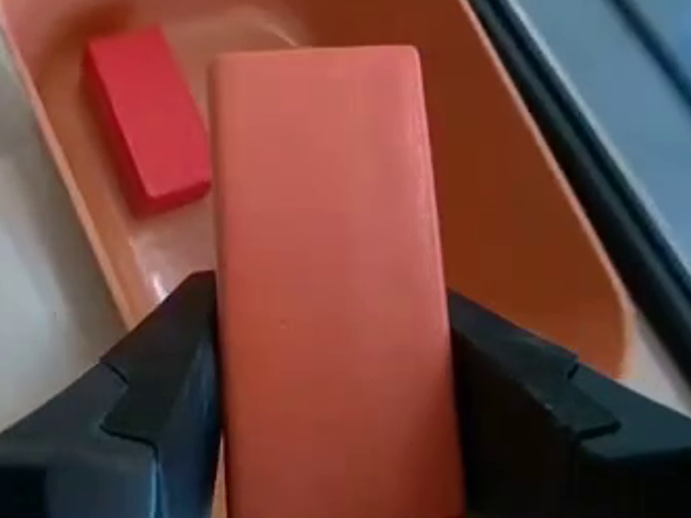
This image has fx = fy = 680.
[request] A horizontal line sweeps up the photo from the bottom edge. Which of the orange block at x=331, y=273 or the red oblong block at x=142, y=100 does it touch first?
[reply] The orange block.
[request] Does moving the orange block at x=331, y=273 a short way to the right in the image take it farther from the red oblong block at x=142, y=100?
[reply] Yes.
[request] To stack the orange block at x=331, y=273 on top of the red oblong block at x=142, y=100, which way across the picture must the orange block at x=331, y=273 be moved, left or right?
[reply] Left.
[request] If the robot collected items in top-down order as shown in the photo, which of the red oblong block at x=142, y=100 or the orange block at x=331, y=273 would be collected earlier?
[reply] The red oblong block.
[request] If the red oblong block at x=142, y=100 gets picked up only if it is not closer to the camera than the orange block at x=331, y=273, does the red oblong block at x=142, y=100 get picked up?
[reply] Yes.
